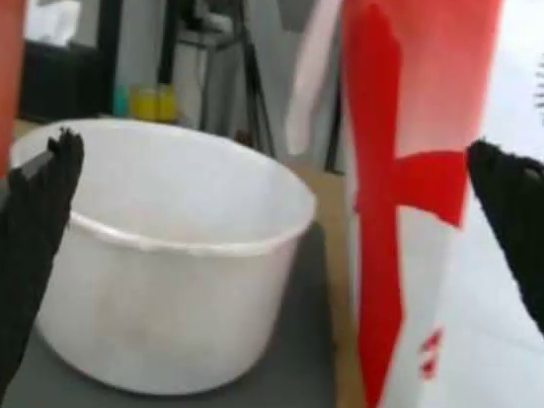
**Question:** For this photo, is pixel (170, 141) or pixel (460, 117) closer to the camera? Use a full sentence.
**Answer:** Looking at pixel (170, 141) and pixel (460, 117), what sits nearer the lens is pixel (460, 117).

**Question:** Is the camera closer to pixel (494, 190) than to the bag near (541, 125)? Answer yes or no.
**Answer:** yes

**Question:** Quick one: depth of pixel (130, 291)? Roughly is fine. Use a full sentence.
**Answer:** Looking through the camera, pixel (130, 291) is about 27 cm away.

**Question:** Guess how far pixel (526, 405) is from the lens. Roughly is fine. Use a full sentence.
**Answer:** Relative to the camera, pixel (526, 405) sits at a depth of 24 cm.

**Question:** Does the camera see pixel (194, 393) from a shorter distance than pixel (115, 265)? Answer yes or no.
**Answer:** no

